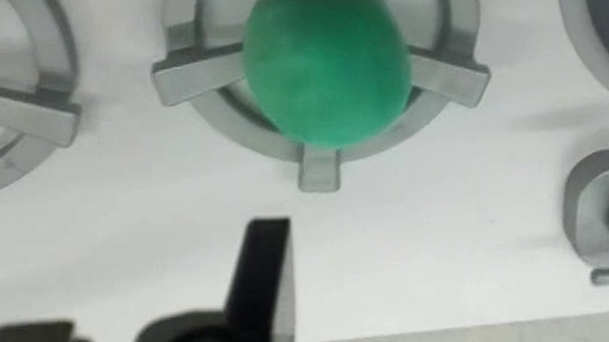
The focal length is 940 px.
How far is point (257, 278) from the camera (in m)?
0.14
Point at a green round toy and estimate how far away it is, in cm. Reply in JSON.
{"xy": [324, 47], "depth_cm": 30.9}
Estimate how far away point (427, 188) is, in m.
0.42
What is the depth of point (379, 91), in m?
0.32
